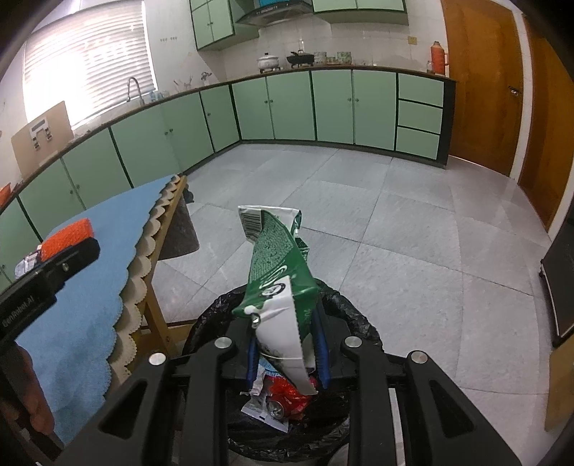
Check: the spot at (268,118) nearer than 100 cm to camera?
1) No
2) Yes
1)
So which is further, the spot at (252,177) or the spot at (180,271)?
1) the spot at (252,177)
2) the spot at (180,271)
1)
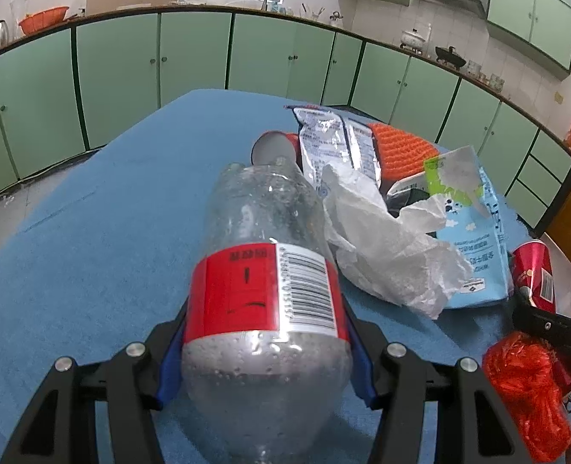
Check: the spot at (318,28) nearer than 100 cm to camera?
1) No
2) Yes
1)
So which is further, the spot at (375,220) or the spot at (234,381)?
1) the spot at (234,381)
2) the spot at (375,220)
2)
